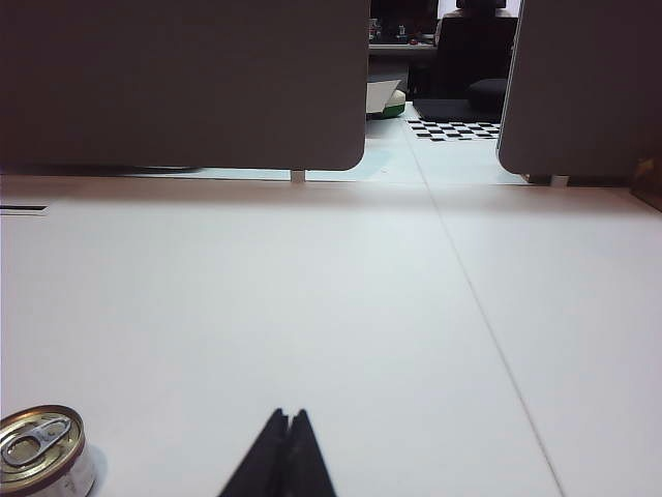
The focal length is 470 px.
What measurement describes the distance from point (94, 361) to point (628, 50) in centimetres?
73.4

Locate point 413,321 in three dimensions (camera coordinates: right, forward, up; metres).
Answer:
(0.067, 0.411, -0.065)

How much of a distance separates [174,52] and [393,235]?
15.16 inches

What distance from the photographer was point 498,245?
0.547 metres

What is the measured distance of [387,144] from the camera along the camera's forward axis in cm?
95.4

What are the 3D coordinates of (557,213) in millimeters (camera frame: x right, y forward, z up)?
(297, 639, 45)

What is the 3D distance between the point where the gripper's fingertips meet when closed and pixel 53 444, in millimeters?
215

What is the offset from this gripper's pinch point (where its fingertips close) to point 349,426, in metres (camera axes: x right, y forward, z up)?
(0.017, 0.212, -0.080)

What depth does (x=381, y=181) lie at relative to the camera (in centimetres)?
74.7

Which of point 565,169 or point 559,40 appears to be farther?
point 565,169

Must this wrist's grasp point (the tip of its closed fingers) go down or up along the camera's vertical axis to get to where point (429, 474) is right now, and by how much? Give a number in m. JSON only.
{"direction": "down", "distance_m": 0.096}

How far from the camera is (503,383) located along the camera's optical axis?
0.345 meters

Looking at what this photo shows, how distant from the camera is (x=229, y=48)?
24.88 inches

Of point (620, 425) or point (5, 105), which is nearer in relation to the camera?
point (620, 425)

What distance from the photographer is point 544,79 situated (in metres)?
0.661

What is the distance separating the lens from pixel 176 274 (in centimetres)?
47.6

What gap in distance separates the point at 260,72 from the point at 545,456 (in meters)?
0.563

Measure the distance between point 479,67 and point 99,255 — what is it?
9.357 feet

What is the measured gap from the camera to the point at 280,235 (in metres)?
0.564

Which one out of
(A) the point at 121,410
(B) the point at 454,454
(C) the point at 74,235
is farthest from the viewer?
(C) the point at 74,235

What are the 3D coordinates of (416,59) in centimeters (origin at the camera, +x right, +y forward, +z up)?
(61.6, 366.5, 145.4)

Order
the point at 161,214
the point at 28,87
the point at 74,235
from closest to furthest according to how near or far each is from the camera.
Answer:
the point at 74,235 < the point at 161,214 < the point at 28,87

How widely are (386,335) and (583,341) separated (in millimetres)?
163

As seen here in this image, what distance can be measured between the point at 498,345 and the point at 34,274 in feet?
1.460

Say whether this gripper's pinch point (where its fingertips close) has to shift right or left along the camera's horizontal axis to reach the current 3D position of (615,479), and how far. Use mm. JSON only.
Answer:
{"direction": "right", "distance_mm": 172}

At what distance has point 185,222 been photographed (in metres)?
0.594
